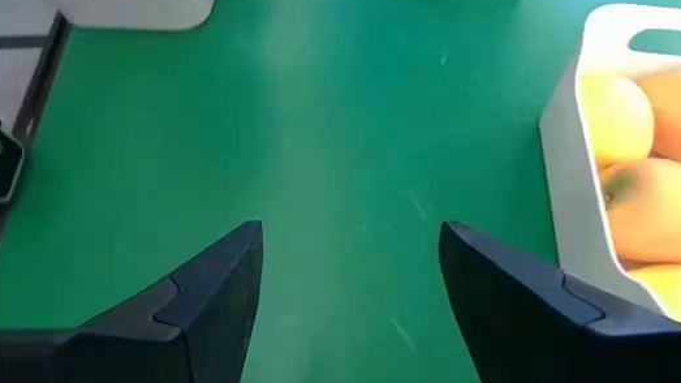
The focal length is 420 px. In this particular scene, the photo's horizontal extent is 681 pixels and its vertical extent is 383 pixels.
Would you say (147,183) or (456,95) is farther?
(456,95)

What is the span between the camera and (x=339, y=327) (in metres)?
0.233

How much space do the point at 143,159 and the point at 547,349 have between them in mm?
272

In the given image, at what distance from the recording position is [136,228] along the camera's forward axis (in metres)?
0.256

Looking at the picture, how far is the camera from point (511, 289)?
0.079 metres

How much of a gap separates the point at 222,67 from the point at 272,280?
0.175 meters

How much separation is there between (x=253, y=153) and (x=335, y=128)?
0.196 ft

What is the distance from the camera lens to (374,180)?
277mm

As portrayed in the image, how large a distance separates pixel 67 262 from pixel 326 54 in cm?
23.1

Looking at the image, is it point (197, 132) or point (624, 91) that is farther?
point (197, 132)

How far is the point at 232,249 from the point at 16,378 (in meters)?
0.051

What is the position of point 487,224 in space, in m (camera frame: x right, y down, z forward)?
(0.091, 0.020, 0.265)

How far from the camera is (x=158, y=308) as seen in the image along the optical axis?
0.062 metres

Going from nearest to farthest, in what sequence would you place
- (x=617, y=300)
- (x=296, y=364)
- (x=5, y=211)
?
1. (x=617, y=300)
2. (x=296, y=364)
3. (x=5, y=211)

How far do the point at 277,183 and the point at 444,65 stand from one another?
0.532 ft

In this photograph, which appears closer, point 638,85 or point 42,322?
point 42,322

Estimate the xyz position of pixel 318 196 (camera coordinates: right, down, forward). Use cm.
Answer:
(-1.4, 0.3, 27.0)

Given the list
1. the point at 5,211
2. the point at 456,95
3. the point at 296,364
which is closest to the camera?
the point at 296,364

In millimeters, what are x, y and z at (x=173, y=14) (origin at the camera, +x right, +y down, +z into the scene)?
(-133, -140, 323)

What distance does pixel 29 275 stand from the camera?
0.239 metres

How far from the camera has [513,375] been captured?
0.080 m

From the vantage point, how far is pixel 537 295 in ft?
0.236

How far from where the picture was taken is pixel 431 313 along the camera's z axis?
9.38 inches
